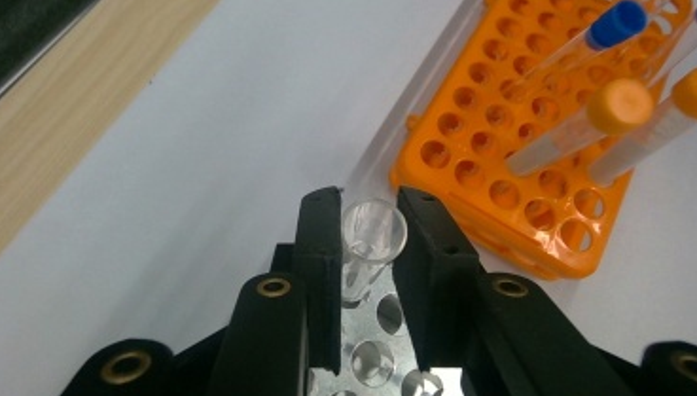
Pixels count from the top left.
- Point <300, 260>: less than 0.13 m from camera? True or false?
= True
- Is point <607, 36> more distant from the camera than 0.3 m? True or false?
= False
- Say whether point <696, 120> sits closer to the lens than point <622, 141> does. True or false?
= True
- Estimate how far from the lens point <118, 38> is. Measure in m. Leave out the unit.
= 0.321
